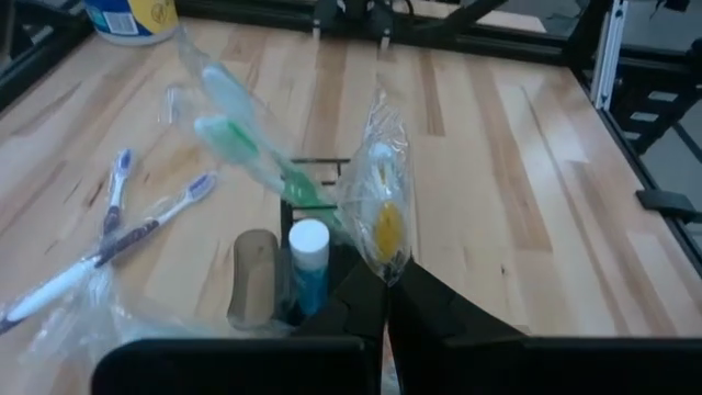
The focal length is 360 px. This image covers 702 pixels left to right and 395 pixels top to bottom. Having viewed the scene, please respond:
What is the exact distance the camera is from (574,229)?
0.36 m

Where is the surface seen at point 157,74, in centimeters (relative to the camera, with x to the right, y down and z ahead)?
(-25.0, -16.2, 45.1)

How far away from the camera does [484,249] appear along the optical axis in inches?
12.99

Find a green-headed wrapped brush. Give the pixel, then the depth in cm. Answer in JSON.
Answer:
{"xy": [237, 138], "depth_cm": 16.2}

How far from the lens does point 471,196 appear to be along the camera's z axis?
37.1 cm

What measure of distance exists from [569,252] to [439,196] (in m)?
0.13

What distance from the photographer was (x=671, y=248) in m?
0.35

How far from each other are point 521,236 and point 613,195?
0.14 metres

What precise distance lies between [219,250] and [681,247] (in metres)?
0.45

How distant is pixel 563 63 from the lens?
571 mm

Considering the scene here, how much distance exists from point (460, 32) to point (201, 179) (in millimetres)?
454

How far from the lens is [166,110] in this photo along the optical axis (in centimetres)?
41.0

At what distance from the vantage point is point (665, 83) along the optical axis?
1.890 ft

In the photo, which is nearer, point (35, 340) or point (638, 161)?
point (35, 340)

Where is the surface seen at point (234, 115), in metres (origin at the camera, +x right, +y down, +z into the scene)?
(-0.054, -0.039, 0.162)

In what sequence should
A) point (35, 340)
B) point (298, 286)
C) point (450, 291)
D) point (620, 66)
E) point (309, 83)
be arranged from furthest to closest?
point (620, 66)
point (309, 83)
point (35, 340)
point (298, 286)
point (450, 291)

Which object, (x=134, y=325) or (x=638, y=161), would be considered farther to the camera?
(x=638, y=161)

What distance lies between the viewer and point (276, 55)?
1.663ft
